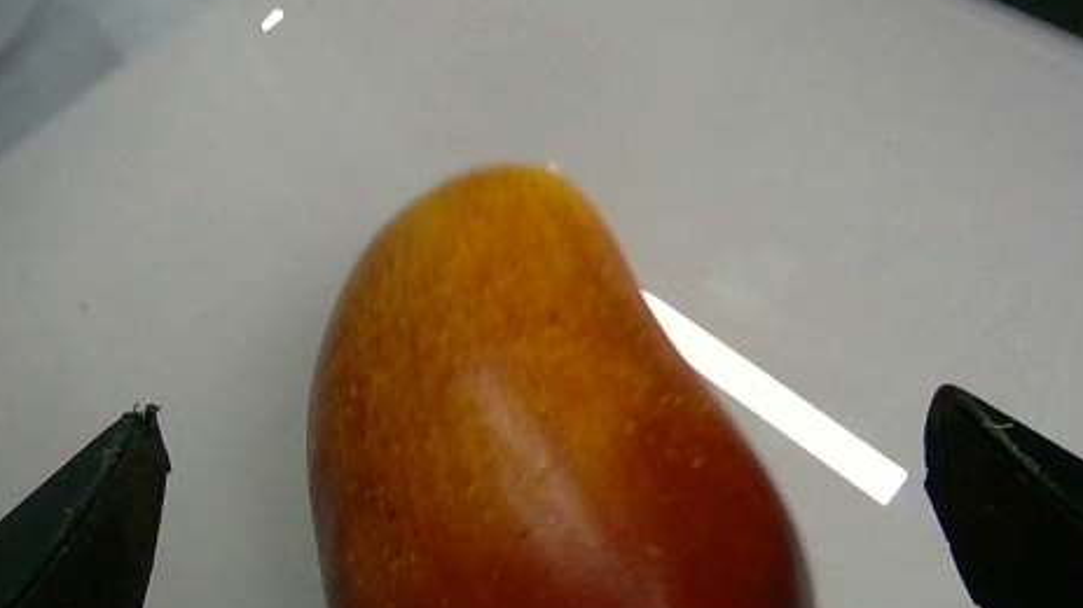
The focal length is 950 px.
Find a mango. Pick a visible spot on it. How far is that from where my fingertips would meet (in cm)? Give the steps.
Where the fingertips would meet: pixel (534, 418), depth ≈ 10.0 cm
Mango: pixel (550, 492), depth ≈ 10.9 cm
Forward = object depth - fingertip depth = 10.9 - 10.0 = 0.9 cm
Right of the fingertips ≈ 0.3 cm
Down from the fingertips ≈ 1.1 cm
Straight-line distance = √(forward² + right² + down²) = √(0.9² + 0.3² + 1.1²) = 1.5 cm
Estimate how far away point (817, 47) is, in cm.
21.2
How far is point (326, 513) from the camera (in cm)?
12.5
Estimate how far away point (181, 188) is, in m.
0.229
